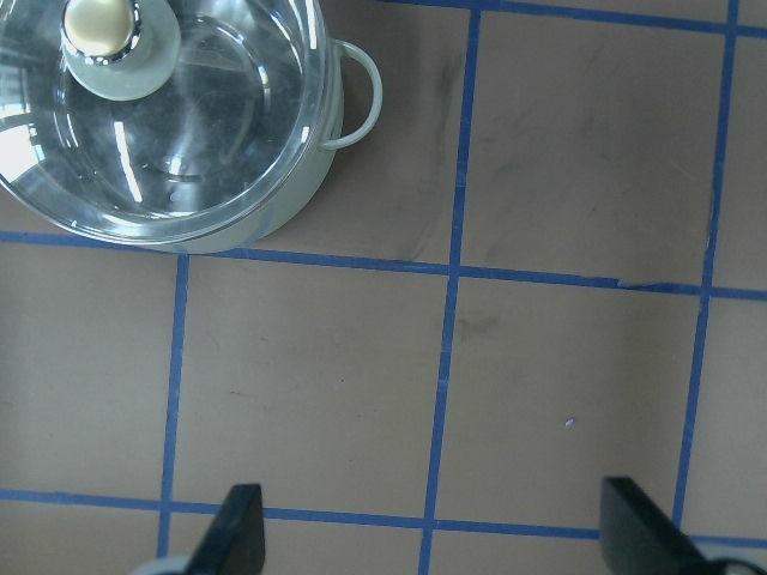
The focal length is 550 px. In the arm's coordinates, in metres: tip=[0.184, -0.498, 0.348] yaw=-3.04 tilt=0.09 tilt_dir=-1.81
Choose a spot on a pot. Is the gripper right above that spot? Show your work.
Pot: at (169, 126)
Going straight down, the gripper lands at: (389, 347)
Gap right in the image ~ -0.155 m
Gap up in the image ~ 0.173 m
Image right, in the arm's axes = (cos(yaw), sin(yaw)) = (cos(-3.04), sin(-3.04)) = (-0.995, -0.101)
Image up, in the arm's axes = (-sin(yaw), cos(yaw)) = (0.101, -0.995)
Move = gap right * image right + gap up * image up = -0.155 * (-0.995, -0.101) + 0.173 * (0.101, -0.995) = (0.172, -0.156) m
Goal = tip + move = (0.184, -0.498) + (0.172, -0.156) = (0.356, -0.654) m
Distance to move = sqrt(0.172**2 + (-0.156)**2) = 0.232 m
Lined up (within 0.02 m)? 0.232 >= 0.02, so no
